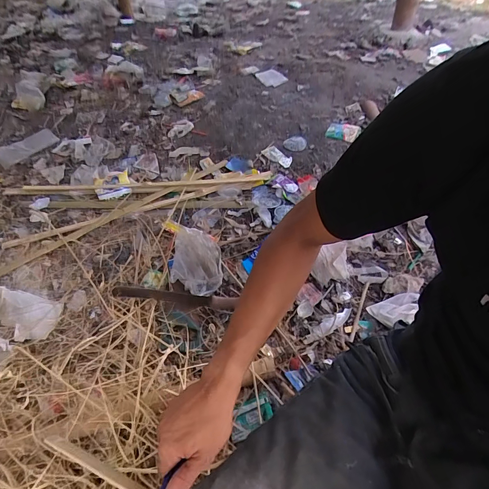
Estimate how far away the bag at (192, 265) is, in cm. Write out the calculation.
Edge pixels: (196, 228), (196, 295)
True size ≈ 19.1 cm
Size in the image = 295 - 228 = 67 px
Focal length ≈ 330 px
Distance = focal length * true size / size in the image = 330 * 19.1 / 67 = 94.1 cm
